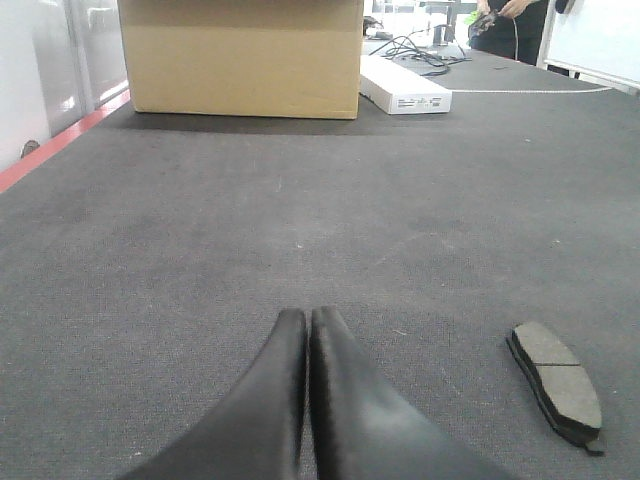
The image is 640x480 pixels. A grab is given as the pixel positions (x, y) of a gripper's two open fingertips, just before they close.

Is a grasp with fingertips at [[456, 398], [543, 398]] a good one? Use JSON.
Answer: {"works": false, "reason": "finger_hits_object"}

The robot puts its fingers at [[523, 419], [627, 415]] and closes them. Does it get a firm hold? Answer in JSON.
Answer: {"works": true}

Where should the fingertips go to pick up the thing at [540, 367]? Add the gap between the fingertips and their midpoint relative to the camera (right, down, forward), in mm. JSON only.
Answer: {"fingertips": [[513, 377], [597, 380]], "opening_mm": 57, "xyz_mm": [171, 109, 340]}

